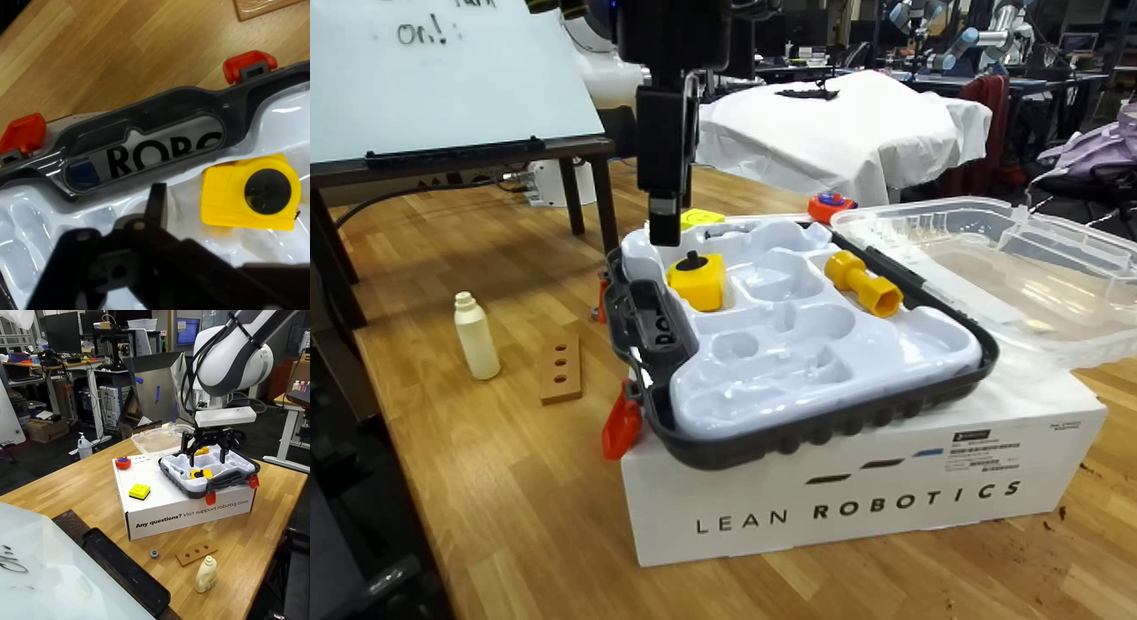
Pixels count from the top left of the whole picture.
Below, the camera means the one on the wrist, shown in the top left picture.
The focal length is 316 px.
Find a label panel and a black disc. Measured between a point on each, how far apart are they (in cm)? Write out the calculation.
Label panel: at (151, 152), depth ≈ 24.5 cm
Black disc: at (250, 193), depth ≈ 20.9 cm
Difference in the image plane ≈ 7.6 cm
Depth difference = 24.5 - 20.9 = 3.6 cm
Distance = sqrt(difference in the image plane^2 + depth difference^2) = sqrt(7.6^2 + 3.6^2) = 8.4 cm
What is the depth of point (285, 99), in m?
0.188
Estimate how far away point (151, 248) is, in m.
0.100
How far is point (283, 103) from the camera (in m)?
0.188
